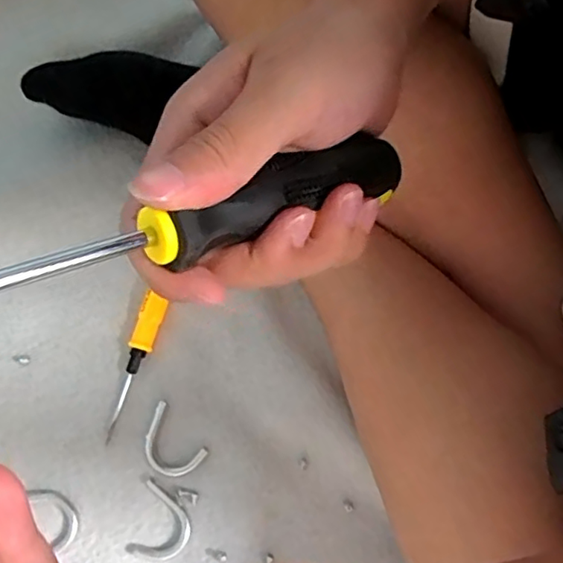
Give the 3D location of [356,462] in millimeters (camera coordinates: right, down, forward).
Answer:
(46, 110, 358)

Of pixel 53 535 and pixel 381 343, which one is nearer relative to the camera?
pixel 381 343

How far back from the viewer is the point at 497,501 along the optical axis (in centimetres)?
25.8

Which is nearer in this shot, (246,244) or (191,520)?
(246,244)

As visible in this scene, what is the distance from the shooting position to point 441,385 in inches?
11.52

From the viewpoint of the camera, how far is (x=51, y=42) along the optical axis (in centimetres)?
41.8

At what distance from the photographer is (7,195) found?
1.262 ft

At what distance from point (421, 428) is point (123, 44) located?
13.25 inches

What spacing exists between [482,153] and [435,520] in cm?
19.4

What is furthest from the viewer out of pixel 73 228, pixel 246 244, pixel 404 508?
pixel 73 228

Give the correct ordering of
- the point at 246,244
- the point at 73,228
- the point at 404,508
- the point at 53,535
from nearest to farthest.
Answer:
the point at 246,244 < the point at 404,508 < the point at 53,535 < the point at 73,228

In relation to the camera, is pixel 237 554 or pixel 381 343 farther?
pixel 237 554

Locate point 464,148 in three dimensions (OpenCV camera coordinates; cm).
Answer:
(10.0, -7.3, 32.1)

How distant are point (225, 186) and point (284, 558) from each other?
0.872 feet

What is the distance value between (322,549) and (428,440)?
11.8 centimetres

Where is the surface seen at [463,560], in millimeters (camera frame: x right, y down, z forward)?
(81, 124, 260)

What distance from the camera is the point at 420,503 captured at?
11.28 inches

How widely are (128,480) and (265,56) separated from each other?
0.904ft

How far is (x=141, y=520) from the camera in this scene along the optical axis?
1.158 ft

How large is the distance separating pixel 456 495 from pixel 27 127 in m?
0.354

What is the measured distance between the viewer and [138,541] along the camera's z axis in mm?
351

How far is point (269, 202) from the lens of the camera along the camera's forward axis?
18.8cm

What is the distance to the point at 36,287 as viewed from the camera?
388 millimetres
